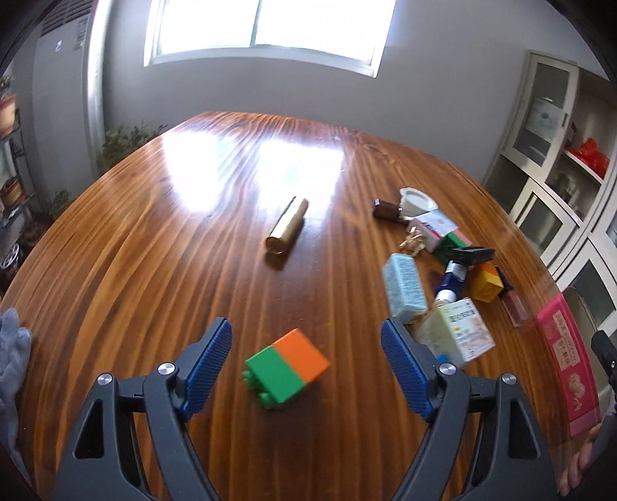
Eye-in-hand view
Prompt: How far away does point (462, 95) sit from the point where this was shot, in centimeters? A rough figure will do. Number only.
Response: 90

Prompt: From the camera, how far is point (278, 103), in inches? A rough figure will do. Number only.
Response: 42

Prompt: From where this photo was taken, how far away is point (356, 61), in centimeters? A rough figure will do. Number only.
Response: 94

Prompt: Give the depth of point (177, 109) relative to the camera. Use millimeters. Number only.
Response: 1053

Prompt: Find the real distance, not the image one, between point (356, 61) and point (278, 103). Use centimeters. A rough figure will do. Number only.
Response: 50

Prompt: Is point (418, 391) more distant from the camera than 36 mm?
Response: yes

